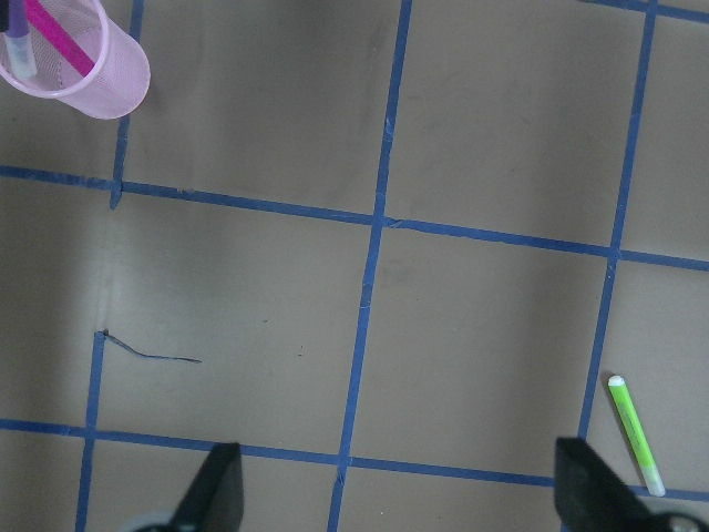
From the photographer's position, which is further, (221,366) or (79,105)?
(221,366)

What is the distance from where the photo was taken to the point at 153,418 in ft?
1.637

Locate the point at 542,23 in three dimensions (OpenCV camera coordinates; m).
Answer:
(0.177, -0.232, 0.492)

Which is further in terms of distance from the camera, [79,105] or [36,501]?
[36,501]

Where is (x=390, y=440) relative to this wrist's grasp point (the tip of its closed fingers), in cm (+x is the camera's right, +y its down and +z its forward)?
(2.2, 11.6, 35.4)

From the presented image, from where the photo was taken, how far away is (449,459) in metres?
0.519

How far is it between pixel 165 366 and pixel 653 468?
1.634ft

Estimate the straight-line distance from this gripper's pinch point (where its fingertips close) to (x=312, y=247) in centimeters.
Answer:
34.8

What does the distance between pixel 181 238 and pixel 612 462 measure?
48.8 centimetres

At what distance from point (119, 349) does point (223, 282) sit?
0.119 metres

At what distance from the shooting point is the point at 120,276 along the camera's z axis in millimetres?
487

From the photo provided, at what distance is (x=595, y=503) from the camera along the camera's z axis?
0.394 ft

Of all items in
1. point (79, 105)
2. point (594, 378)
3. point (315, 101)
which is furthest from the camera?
point (594, 378)

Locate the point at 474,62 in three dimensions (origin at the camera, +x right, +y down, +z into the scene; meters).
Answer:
(0.112, -0.194, 0.491)

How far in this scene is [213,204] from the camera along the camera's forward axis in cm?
48.7

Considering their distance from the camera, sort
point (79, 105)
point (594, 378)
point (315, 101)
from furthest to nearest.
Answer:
point (594, 378) > point (315, 101) > point (79, 105)

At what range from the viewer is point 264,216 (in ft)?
1.609

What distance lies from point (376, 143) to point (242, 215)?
5.70 inches

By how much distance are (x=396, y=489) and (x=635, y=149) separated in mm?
413

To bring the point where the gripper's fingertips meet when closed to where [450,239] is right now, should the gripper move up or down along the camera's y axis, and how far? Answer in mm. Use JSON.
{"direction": "up", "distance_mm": 83}

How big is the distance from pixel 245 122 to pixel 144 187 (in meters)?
0.112

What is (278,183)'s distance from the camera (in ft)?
1.603

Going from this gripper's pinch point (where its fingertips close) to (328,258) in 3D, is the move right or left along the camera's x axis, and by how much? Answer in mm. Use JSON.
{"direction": "left", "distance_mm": 39}

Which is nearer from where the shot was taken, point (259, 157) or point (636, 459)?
point (259, 157)

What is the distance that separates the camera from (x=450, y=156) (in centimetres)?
49.6

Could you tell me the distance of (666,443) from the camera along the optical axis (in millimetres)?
532

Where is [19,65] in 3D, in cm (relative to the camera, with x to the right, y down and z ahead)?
(-25.4, -15.1, 38.5)
